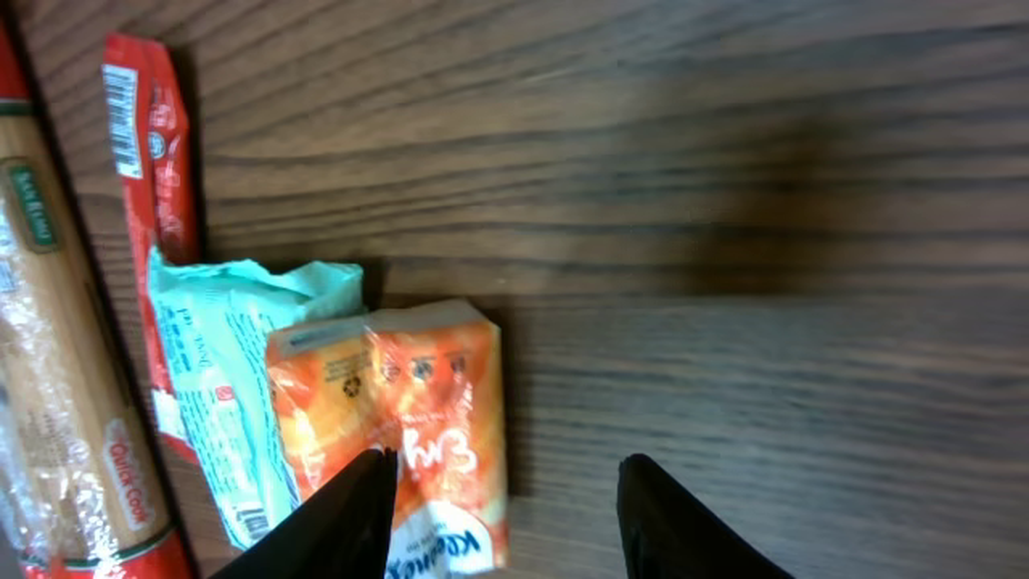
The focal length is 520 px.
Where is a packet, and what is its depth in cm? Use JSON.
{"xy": [383, 377], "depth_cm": 11.9}
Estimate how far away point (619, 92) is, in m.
0.114
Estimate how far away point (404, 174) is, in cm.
14.1
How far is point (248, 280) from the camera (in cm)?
14.5
